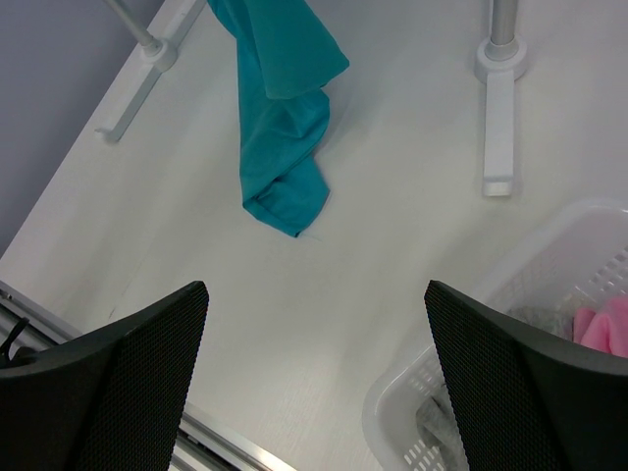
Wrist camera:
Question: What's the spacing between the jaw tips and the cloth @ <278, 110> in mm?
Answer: Around 396 mm, I'd say.

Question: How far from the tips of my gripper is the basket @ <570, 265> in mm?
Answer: My estimate: 274 mm.

